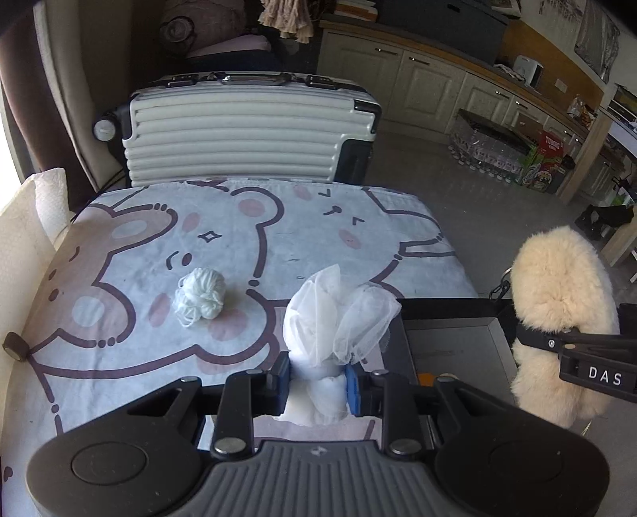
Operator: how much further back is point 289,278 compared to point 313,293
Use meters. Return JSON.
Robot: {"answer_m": 0.280}
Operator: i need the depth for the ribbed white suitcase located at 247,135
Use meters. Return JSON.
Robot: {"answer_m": 0.474}
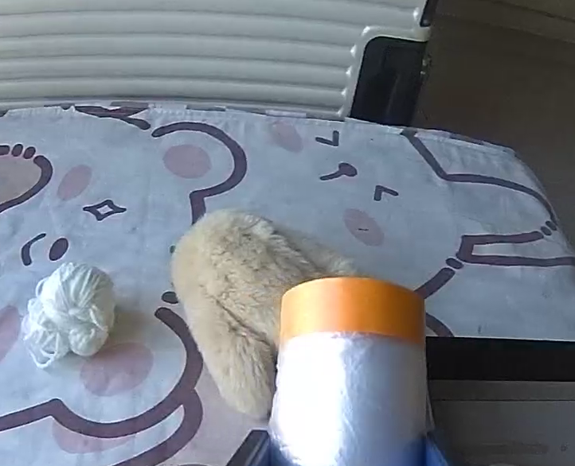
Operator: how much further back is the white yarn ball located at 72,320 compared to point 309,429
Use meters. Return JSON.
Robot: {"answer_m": 0.232}
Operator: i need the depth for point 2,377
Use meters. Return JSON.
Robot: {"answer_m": 0.371}
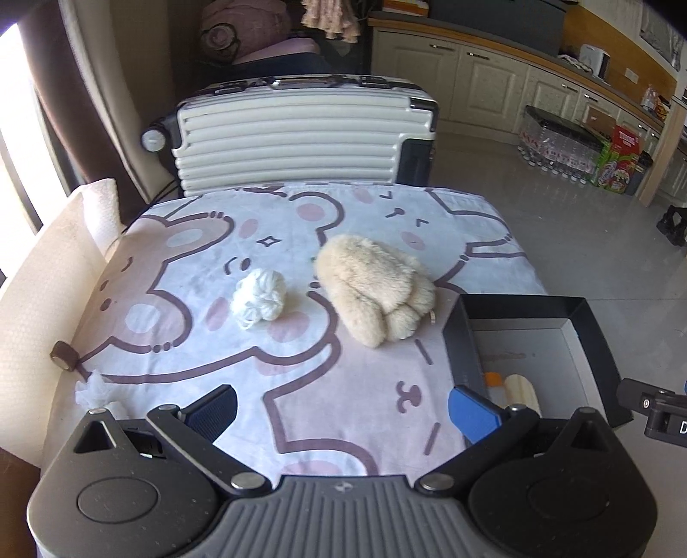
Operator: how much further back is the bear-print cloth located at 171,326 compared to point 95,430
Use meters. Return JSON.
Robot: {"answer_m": 0.307}
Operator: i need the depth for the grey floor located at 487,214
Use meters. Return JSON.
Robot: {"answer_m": 0.549}
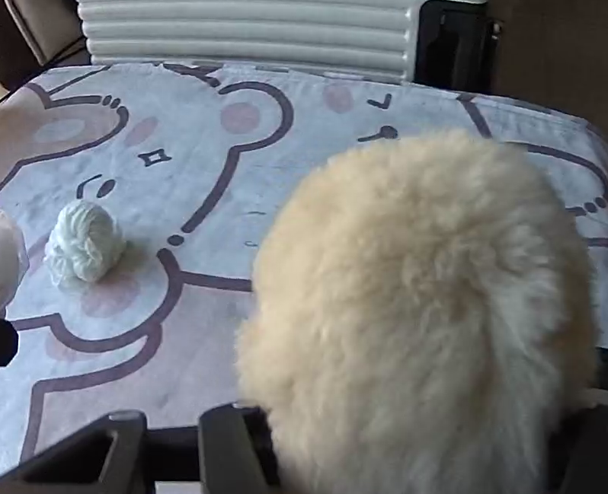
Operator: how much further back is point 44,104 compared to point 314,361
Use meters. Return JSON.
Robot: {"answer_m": 0.552}
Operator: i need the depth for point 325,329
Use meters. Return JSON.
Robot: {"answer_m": 0.093}
